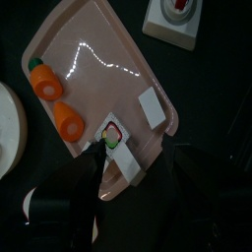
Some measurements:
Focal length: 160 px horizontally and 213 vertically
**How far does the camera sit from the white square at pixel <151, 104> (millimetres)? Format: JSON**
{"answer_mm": 195}

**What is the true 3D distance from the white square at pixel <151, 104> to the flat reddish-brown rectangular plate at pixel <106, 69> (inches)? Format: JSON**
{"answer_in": 3.4}

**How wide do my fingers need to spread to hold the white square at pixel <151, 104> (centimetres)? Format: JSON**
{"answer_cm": 2.0}

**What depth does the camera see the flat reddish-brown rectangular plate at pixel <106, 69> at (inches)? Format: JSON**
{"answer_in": 9.4}

